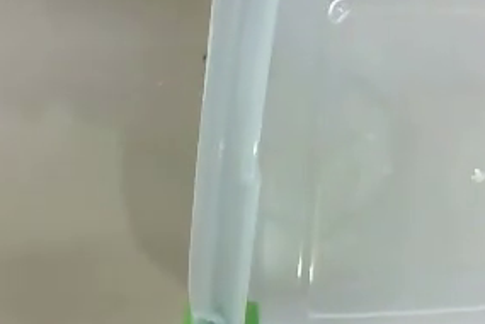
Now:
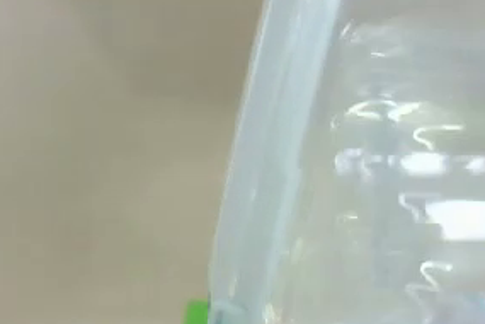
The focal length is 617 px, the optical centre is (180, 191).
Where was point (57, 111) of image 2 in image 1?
out of view
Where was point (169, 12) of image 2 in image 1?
out of view
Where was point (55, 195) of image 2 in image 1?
out of view
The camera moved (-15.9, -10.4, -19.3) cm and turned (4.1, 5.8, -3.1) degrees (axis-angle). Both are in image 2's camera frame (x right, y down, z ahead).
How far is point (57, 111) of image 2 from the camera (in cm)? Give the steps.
Same point in image 1: out of view, so can't triangulate
Depth by eye ≈ 30.1 cm
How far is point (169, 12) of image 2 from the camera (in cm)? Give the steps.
Same point in image 1: out of view, so can't triangulate
Depth by eye ≈ 29.4 cm
